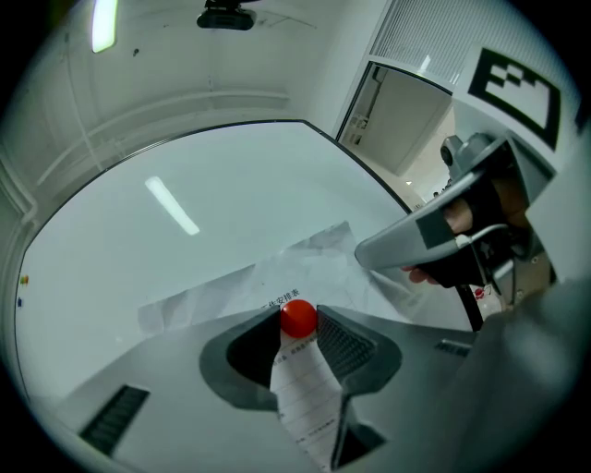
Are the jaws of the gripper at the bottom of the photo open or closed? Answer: Partly open
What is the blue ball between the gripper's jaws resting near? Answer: The round object between the jaws is red, not blue, and it is near a strip of printed paper.
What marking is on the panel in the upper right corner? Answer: It has a black-and-white square marker pattern with a thick black border.
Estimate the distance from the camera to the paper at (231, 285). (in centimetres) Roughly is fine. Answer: 11 cm
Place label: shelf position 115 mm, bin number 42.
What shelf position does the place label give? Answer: The label gives a shelf position of 115 mm.
